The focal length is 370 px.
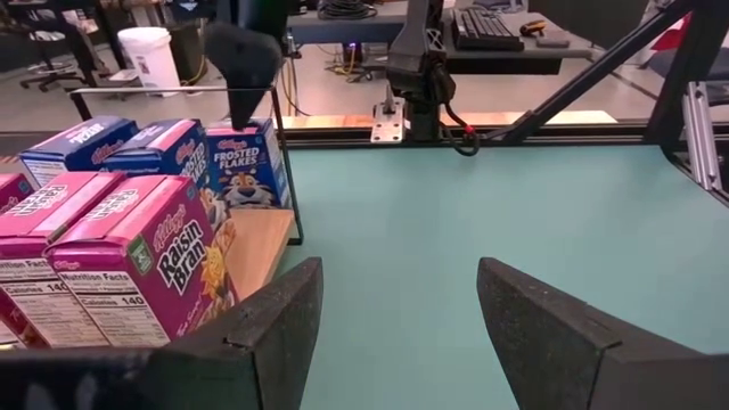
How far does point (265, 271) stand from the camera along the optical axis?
12.85 inches

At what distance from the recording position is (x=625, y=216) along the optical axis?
1.433 ft

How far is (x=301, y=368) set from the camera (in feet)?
0.277

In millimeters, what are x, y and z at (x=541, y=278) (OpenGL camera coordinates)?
(172, -68, -363)

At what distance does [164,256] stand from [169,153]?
0.315 ft

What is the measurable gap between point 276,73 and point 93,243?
20.8cm

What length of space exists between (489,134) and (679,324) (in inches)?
14.27

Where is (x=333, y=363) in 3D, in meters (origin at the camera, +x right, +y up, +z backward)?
(-0.028, -0.125, -0.296)

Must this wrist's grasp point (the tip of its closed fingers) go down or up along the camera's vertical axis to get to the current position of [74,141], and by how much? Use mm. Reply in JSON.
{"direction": "up", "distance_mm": 70}

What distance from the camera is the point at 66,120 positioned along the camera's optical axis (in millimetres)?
2998

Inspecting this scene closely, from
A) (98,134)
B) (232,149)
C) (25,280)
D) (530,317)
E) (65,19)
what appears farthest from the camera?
(65,19)

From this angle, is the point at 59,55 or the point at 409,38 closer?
the point at 409,38

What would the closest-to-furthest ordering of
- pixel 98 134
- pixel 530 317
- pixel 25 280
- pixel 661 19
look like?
pixel 530 317 → pixel 25 280 → pixel 98 134 → pixel 661 19

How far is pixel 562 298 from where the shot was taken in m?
0.077

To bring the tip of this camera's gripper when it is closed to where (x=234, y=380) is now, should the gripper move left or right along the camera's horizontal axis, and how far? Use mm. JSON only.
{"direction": "left", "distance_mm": 29}

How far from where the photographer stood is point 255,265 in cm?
33.3

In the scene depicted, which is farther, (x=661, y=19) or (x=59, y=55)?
(x=59, y=55)

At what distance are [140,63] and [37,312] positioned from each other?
3.746 metres

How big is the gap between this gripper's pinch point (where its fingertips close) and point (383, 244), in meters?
0.307

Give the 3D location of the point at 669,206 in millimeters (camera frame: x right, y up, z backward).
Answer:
(374, 3, -452)

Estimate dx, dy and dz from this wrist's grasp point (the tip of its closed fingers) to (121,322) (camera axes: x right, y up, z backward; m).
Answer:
(-0.142, -0.042, -0.086)

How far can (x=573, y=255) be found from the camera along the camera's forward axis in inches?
15.23

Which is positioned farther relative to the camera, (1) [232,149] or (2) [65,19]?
(2) [65,19]

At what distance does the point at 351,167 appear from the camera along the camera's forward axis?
0.560 metres

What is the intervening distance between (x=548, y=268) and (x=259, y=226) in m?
0.300

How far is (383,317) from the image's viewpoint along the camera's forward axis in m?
0.332

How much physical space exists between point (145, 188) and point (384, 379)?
0.700 feet
